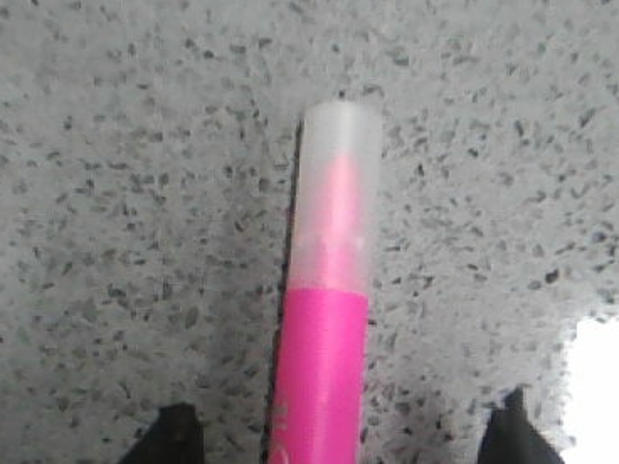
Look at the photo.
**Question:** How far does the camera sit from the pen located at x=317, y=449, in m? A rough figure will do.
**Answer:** 0.14 m

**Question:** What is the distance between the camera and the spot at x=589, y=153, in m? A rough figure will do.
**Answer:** 0.16 m

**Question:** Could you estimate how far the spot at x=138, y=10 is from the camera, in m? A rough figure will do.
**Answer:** 0.18 m

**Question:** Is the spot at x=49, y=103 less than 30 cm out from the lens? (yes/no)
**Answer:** Yes

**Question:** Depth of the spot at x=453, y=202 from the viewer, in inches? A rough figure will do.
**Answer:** 6 in

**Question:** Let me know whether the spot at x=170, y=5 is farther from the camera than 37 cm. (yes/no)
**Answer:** No

